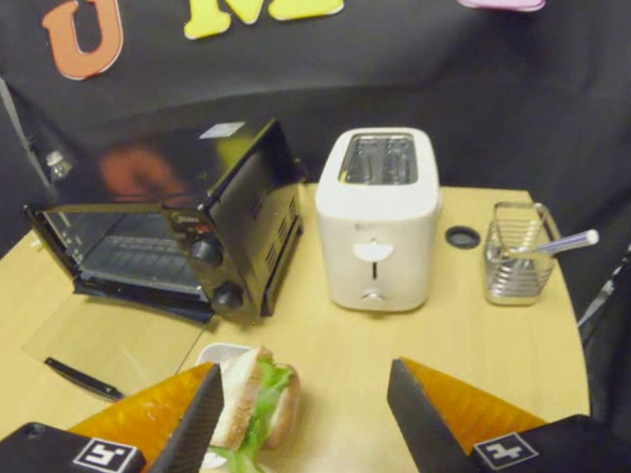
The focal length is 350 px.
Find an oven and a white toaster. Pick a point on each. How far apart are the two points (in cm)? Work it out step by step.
Oven: at (200, 215), depth ~ 30.7 cm
White toaster: at (376, 215), depth ~ 31.8 cm
Difference in the image plane ~ 16.2 cm
Depth difference = 31.8 - 30.7 = 1.1 cm
Straight-line distance = sqrt(difference in the image plane**2 + depth difference**2) = sqrt(16.2**2 + 1.1**2) = 16.2 cm
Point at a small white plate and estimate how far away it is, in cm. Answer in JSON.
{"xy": [219, 355], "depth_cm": 34.8}
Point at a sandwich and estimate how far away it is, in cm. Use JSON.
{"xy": [259, 409], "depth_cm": 22.1}
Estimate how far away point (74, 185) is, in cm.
41.7
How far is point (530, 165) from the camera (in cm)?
63.8
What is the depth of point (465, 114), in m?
0.628
